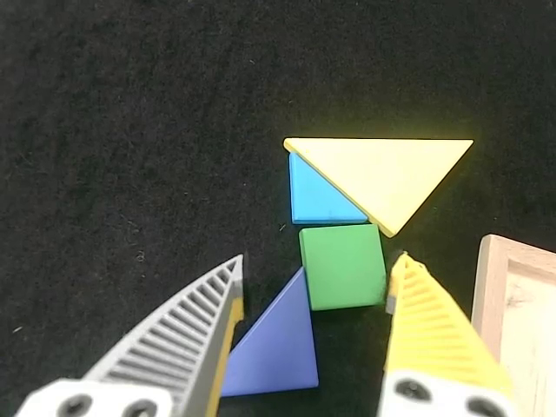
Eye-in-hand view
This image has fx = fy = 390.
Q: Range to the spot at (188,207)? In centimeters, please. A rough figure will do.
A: 18 centimeters
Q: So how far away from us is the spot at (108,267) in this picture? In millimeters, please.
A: 171 millimeters
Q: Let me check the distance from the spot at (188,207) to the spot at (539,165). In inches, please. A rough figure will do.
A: 7 inches
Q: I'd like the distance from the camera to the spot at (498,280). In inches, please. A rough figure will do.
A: 7 inches
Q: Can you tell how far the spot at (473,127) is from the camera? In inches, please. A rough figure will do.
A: 8 inches
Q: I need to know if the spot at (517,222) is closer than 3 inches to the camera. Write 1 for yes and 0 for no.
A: 0
